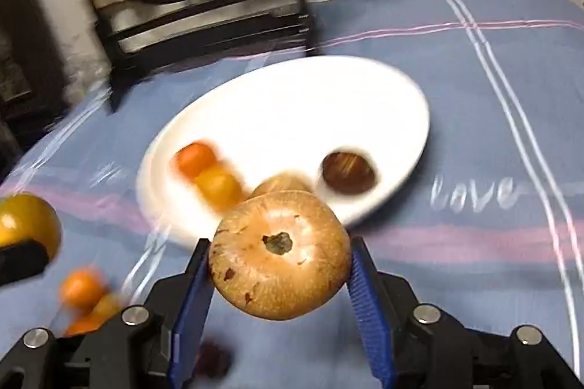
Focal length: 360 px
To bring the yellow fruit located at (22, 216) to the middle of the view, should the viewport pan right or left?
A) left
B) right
A
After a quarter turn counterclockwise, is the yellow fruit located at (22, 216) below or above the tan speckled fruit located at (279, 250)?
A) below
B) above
A
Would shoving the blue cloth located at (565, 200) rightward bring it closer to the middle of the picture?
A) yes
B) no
B
